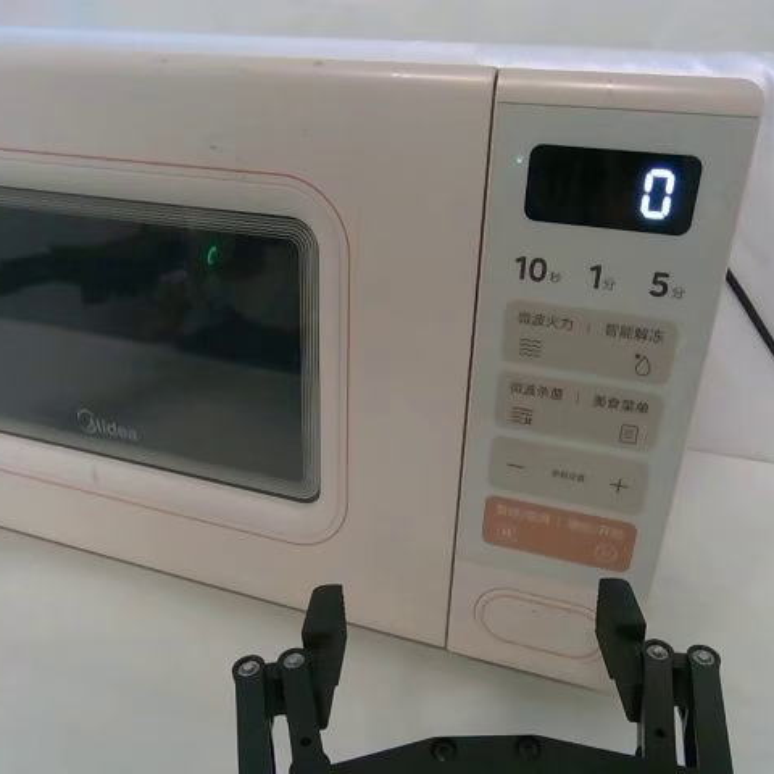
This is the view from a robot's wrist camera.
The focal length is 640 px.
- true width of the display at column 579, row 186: 2.4 centimetres
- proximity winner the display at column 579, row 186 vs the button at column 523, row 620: The display
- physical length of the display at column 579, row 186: 5.2 centimetres
